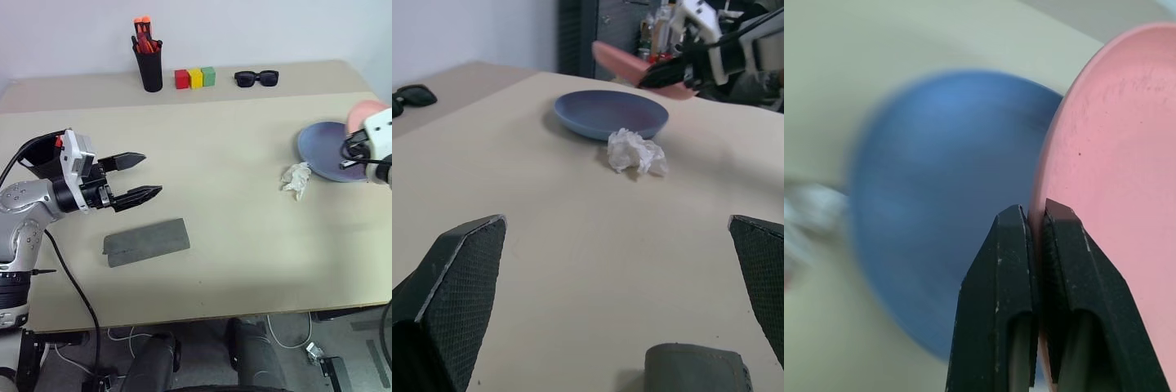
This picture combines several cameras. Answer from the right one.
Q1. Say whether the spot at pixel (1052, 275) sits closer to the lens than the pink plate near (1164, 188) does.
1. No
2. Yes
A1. 2.

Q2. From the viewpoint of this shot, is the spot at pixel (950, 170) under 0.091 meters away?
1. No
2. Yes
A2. 1.

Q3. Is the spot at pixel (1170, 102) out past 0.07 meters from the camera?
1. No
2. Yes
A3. 2.

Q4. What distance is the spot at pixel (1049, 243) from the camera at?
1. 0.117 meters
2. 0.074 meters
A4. 2.

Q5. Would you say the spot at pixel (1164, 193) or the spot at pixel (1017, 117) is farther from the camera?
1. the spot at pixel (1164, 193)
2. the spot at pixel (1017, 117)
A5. 2.

